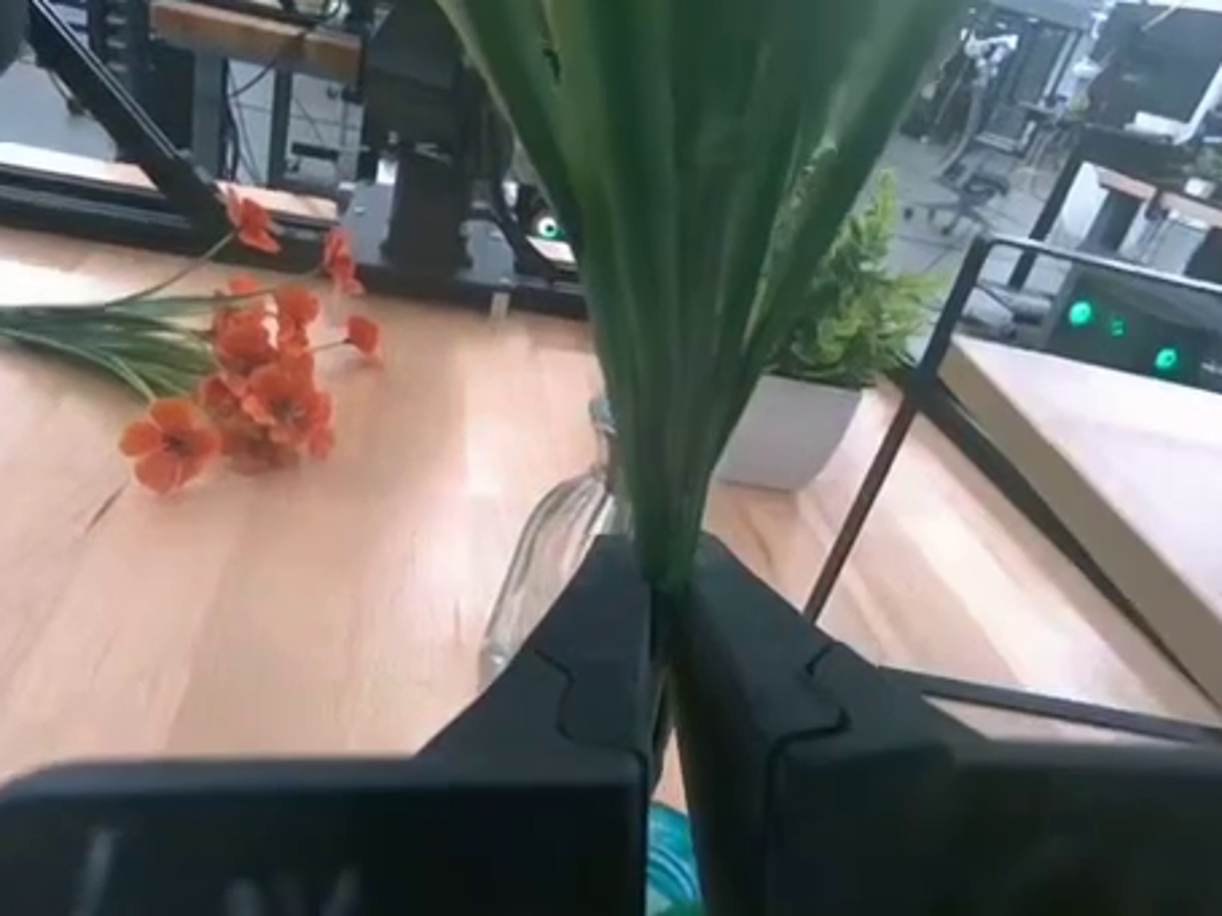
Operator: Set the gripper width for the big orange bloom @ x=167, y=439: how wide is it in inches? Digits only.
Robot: 1.4
